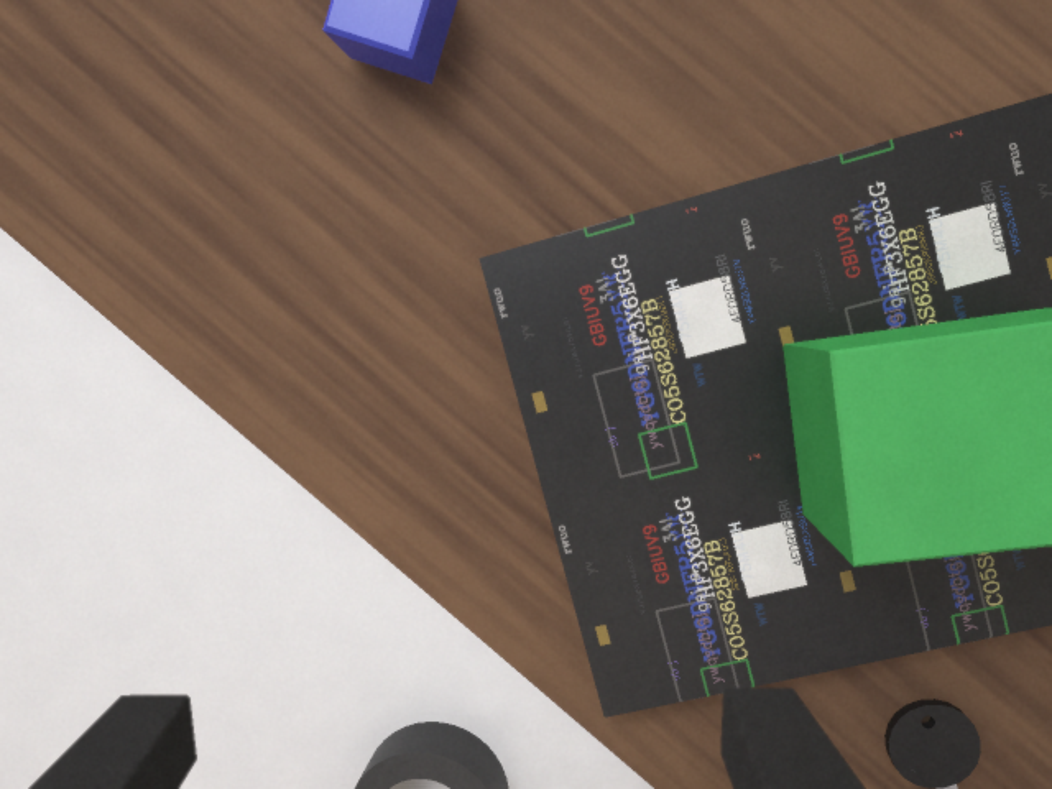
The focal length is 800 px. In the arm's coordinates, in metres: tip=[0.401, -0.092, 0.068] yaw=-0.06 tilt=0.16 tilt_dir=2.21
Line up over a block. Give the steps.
Block: at (392, 33)
Going straight down, the gripper lands at: (545, 497)
Offset right in the image ~ -0.038 m
Offset up in the image ~ 0.131 m
Image right, in the arm's axes = (cos(yaw), sin(yaw)) = (cos(-0.06), sin(-0.06)) = (0.998, -0.060)
Image up, in the arm's axes = (-sin(yaw), cos(yaw)) = (0.060, 0.998)
Move = offset right * image right + offset up * image up = -0.038 * (0.998, -0.060) + 0.131 * (0.060, 0.998) = (-0.030, 0.133) m
Target = tip + move = (0.401, -0.092) + (-0.030, 0.133) = (0.371, 0.041) m
Distance to move = sqrt((-0.030)**2 + 0.133**2) = 0.136 m
Lined up already (within 0.02 m)? 0.136 >= 0.02, so no
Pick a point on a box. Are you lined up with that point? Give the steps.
Box: at (927, 438)
Going straight down, the gripper lands at: (545, 497)
Offset right in the image ~ 0.091 m
Offset up in the image ~ 0.025 m
Image right, in the arm's axes = (cos(yaw), sin(yaw)) = (cos(-0.06), sin(-0.06)) = (0.998, -0.060)
Image up, in the arm's axes = (-sin(yaw), cos(yaw)) = (0.060, 0.998)
Move = offset right * image right + offset up * image up = 0.091 * (0.998, -0.060) + 0.025 * (0.060, 0.998) = (0.092, 0.019) m
Target = tip + move = (0.401, -0.092) + (0.092, 0.019) = (0.493, -0.073) m
Distance to move = sqrt(0.092**2 + 0.019**2) = 0.094 m
Lined up (within 0.02 m)? 0.094 >= 0.02, so no
